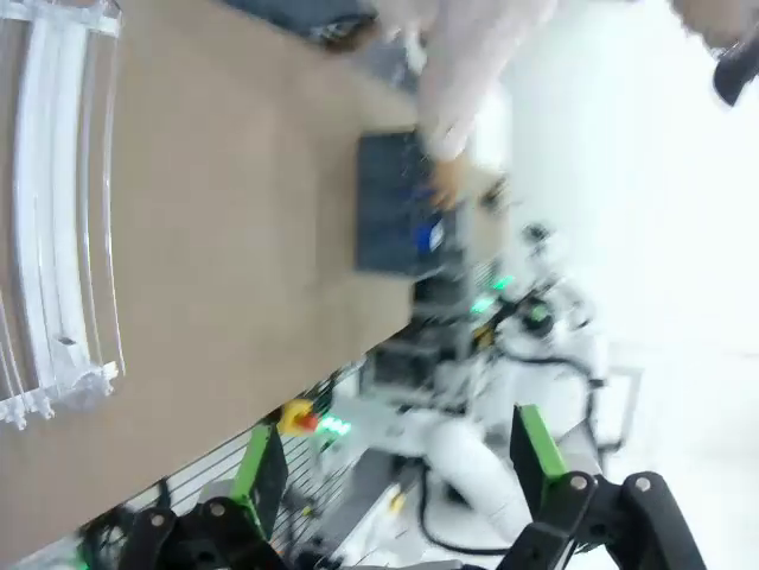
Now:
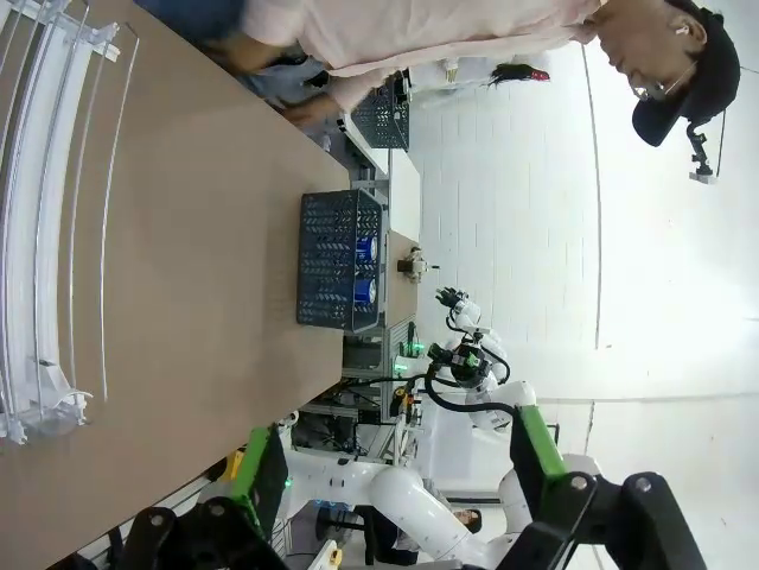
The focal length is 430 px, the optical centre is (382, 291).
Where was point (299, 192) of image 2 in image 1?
[356, 131]
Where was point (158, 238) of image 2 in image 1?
[185, 202]
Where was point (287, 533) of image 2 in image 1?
[348, 479]
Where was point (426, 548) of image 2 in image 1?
[477, 504]
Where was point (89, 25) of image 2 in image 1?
[78, 6]
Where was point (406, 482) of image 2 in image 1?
[461, 437]
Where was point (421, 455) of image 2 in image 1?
[499, 395]
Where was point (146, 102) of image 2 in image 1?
[159, 68]
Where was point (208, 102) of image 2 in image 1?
[233, 56]
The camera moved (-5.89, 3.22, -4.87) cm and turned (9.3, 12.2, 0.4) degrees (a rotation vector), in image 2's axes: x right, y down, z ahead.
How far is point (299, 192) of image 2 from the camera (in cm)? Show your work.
Same point in image 1: (356, 131)
Lens distortion: too large to triangulate
Depth by eye ≈ 85.6 cm
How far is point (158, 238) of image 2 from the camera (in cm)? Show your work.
Same point in image 1: (185, 202)
Lens distortion: too large to triangulate
Depth by eye ≈ 46.4 cm
